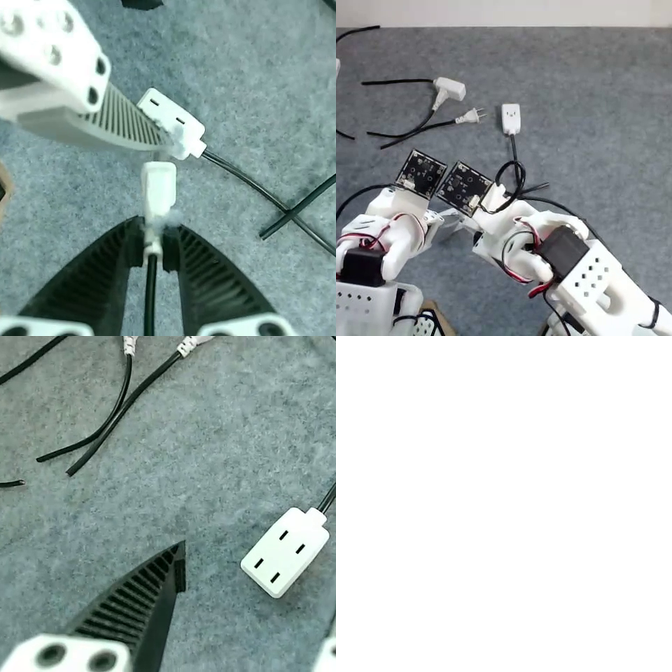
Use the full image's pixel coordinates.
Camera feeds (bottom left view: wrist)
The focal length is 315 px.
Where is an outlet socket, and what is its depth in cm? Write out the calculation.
Pixel: (284, 552)
Endpoints: (257, 583), (319, 512)
Apparent span = √((319 − 257)² + (583 − 512)²) = 94 px
Physical span ≈ 5.6 cm
Distance = focal length × physical span / apparent span = 315 × 5.6 / 94 = 18.8 cm
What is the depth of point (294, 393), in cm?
22.0
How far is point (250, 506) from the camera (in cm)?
21.0
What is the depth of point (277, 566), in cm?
17.9
